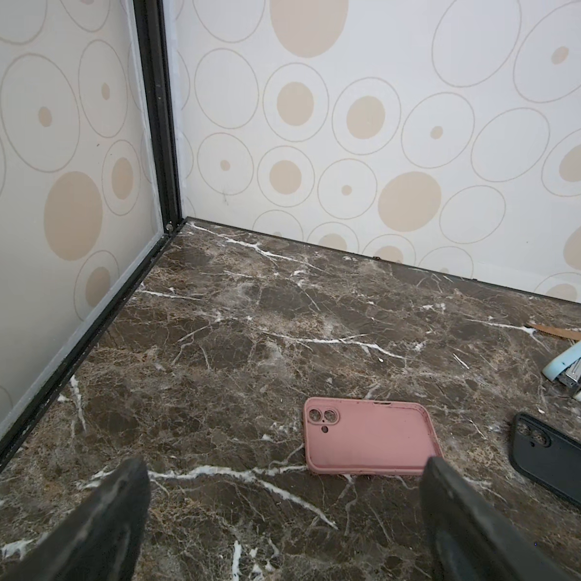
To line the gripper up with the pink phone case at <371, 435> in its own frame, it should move 10 cm right and 21 cm down.
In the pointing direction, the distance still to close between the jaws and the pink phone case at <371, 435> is 19 cm.
